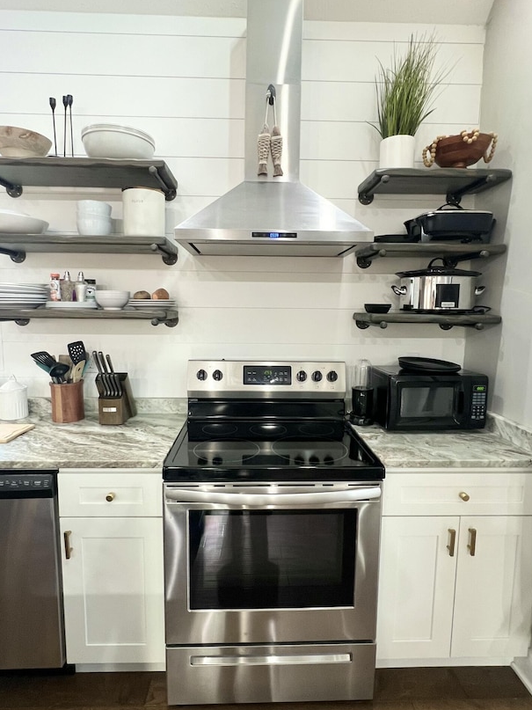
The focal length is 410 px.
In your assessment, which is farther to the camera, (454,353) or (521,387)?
(454,353)

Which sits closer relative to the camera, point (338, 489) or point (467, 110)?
point (338, 489)

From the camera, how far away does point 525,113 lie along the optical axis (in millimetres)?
1745

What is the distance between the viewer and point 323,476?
149 centimetres

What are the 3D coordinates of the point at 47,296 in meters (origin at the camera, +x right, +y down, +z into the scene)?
(-1.04, -0.28, 1.95)

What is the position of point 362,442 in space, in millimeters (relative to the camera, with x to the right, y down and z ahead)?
(407, 371, 1743)

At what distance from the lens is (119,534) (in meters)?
1.55

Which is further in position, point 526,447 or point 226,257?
point 226,257

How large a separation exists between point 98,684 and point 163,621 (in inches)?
14.8

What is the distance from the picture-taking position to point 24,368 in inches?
84.5

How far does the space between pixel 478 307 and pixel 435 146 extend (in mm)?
757

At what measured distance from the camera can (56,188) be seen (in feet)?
6.73

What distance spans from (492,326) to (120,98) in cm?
211

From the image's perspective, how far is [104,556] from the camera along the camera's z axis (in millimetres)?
1552

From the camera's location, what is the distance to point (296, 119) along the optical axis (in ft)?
6.02

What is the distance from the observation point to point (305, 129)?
6.82 feet

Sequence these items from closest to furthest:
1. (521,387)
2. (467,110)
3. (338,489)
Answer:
(338,489), (521,387), (467,110)

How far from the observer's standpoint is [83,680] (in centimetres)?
163

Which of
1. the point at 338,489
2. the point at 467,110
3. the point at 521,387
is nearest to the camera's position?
the point at 338,489

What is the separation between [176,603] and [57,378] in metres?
1.13

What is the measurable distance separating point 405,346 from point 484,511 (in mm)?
894

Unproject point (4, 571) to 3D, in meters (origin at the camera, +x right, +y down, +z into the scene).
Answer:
(-0.97, 0.81, 1.52)

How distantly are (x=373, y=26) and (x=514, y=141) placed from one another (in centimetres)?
90
